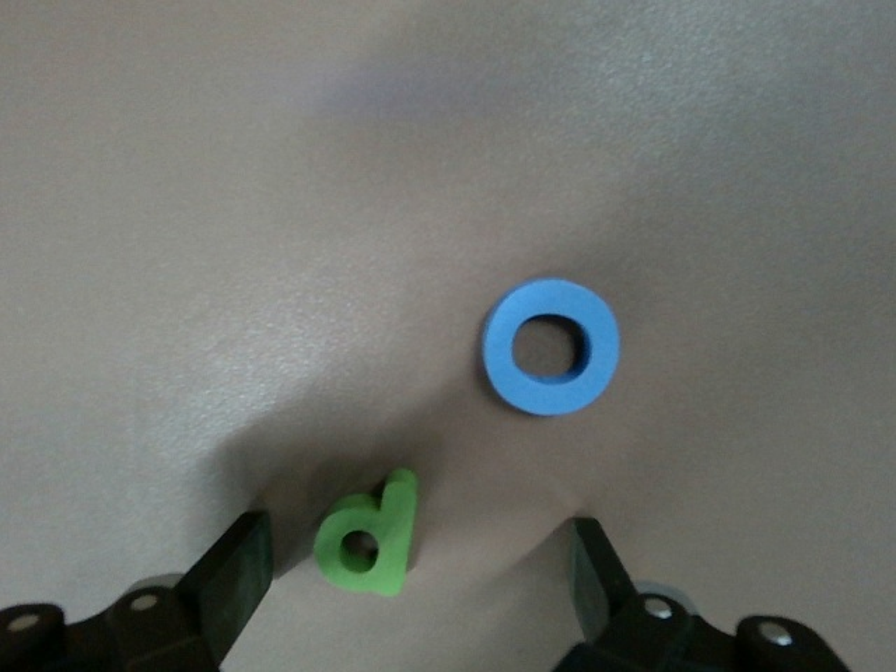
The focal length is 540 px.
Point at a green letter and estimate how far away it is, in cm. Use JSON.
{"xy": [387, 518], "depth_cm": 13.5}
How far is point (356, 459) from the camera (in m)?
0.141
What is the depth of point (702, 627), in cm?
10.6
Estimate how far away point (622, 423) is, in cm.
13.8
